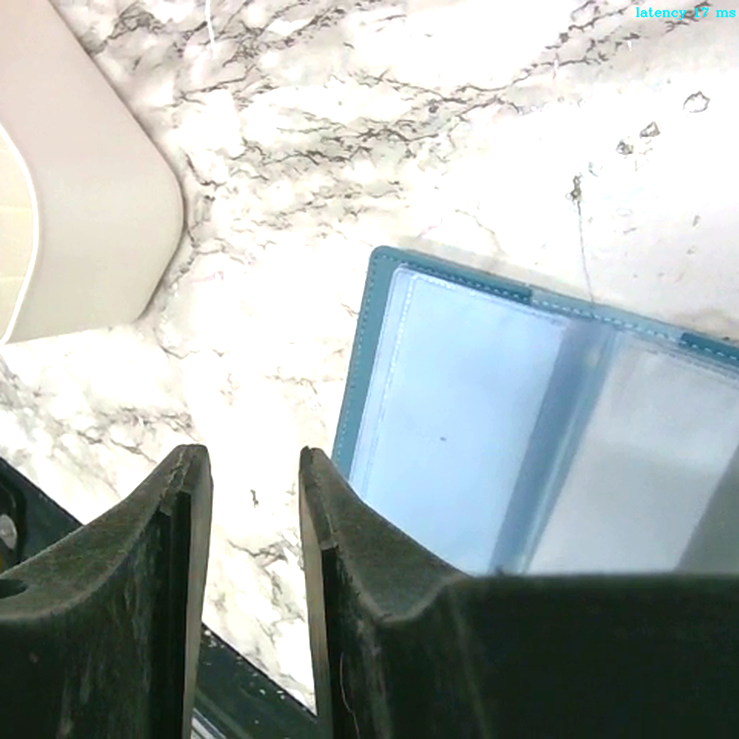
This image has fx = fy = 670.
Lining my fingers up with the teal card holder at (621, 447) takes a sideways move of 0.10 m to the right.
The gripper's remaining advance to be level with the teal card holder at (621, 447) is 0.02 m.
